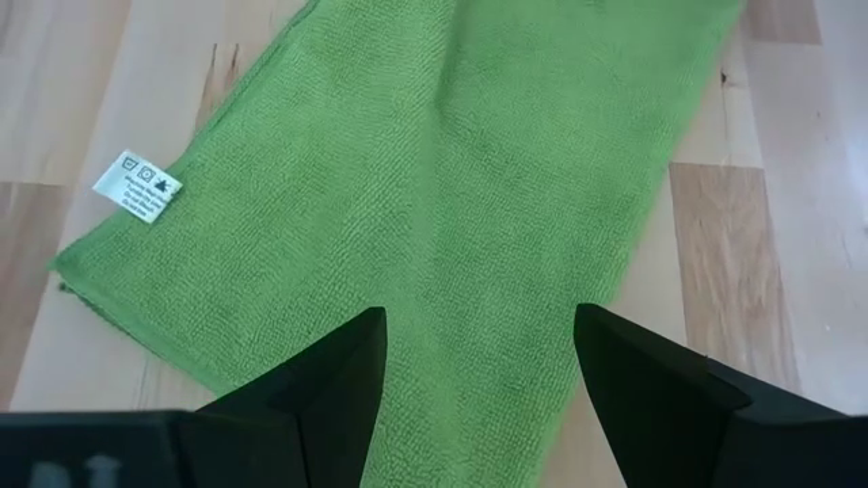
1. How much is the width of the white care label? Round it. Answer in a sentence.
I'd put it at 2 cm.
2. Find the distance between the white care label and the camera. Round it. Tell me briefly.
18 cm or so.
